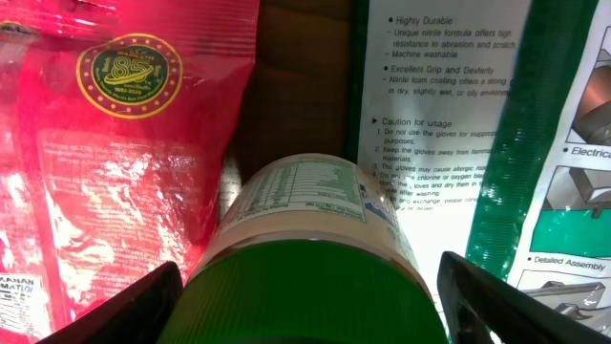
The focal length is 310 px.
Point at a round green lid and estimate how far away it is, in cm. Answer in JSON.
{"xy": [291, 290], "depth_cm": 5.5}
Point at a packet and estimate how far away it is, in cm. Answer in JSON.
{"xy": [126, 85], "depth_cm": 8.8}
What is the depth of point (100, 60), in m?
0.088
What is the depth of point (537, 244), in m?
0.123
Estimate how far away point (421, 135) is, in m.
0.110
